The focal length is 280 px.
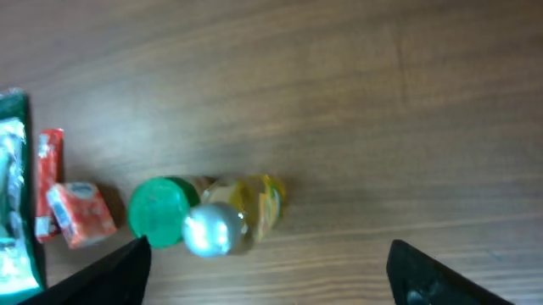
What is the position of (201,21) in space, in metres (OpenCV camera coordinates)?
(-0.087, -0.169, 0.356)

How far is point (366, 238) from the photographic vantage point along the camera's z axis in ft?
0.961

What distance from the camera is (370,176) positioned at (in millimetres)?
297

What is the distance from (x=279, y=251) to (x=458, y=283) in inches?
10.32

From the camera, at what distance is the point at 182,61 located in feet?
1.169

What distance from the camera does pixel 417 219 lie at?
0.284 metres

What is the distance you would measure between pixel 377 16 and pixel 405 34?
0.037 meters

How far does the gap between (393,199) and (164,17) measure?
0.366 meters

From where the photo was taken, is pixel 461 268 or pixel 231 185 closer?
pixel 231 185

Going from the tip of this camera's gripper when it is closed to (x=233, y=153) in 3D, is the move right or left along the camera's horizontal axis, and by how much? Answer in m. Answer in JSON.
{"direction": "left", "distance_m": 0.042}

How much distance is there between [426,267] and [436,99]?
270 mm

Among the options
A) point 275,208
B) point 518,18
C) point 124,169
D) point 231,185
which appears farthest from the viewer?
point 124,169

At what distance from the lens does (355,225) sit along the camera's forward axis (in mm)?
296

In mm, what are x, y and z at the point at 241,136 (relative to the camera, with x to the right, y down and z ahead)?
(-33, -18, 331)

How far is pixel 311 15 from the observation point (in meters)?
0.326

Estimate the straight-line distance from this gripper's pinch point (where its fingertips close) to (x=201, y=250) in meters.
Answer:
0.079

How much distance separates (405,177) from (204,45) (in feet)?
0.944

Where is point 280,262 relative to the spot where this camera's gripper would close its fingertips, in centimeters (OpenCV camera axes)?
(1.3, 9.0, 21.5)

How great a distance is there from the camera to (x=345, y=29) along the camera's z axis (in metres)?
0.316

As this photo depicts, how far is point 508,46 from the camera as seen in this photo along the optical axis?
281 mm

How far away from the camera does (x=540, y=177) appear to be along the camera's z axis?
0.266 metres

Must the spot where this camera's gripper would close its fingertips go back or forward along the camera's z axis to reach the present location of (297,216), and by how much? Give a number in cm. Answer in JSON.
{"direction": "forward", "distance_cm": 21.4}

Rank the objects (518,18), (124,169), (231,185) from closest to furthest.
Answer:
(231,185) < (518,18) < (124,169)

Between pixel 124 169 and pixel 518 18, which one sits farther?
pixel 124 169

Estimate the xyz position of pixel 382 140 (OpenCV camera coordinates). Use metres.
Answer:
(0.123, -0.012, 0.298)

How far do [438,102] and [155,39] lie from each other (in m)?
0.355

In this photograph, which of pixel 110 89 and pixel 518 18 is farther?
pixel 110 89
